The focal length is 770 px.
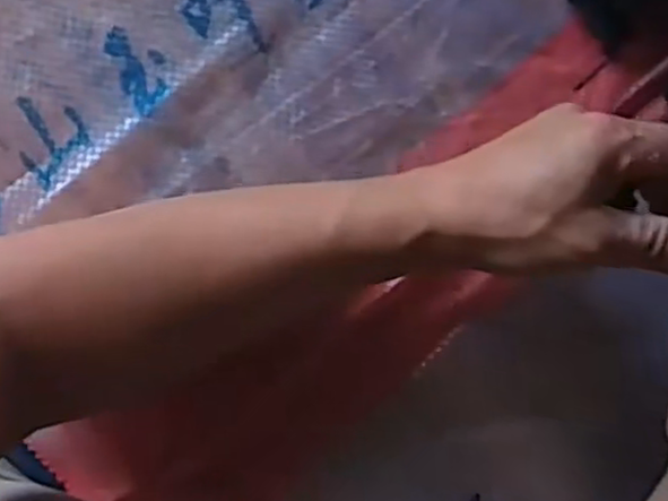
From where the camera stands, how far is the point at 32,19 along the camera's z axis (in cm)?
36.3

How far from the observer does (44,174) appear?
1.204ft

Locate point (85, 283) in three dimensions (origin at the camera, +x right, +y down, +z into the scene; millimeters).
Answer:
(-99, 13, 297)

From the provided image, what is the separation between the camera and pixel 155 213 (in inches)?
12.66

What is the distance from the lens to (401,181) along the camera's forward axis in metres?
0.343

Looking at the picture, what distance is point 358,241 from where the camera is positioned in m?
0.327

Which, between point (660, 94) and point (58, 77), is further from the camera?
point (660, 94)

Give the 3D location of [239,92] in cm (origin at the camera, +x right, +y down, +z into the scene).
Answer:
(-4.9, -8.1, 38.8)

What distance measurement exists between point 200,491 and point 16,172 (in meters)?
0.191

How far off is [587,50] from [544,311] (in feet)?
0.476

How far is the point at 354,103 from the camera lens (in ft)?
1.316

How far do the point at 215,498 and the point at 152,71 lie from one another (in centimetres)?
22.5

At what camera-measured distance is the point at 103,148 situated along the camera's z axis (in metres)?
0.370

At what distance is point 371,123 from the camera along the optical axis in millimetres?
402

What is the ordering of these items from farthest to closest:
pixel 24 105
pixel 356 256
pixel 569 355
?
pixel 569 355
pixel 24 105
pixel 356 256

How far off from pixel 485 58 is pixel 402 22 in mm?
50

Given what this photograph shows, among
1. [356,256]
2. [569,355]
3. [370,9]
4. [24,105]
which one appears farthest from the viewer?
[569,355]

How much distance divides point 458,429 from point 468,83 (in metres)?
0.187

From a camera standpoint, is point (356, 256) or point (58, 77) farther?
point (58, 77)

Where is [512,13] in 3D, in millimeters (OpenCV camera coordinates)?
(96, -128, 423)

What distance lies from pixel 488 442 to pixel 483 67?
0.671 feet

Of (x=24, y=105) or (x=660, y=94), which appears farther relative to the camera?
(x=660, y=94)

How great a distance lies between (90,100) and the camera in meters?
0.371
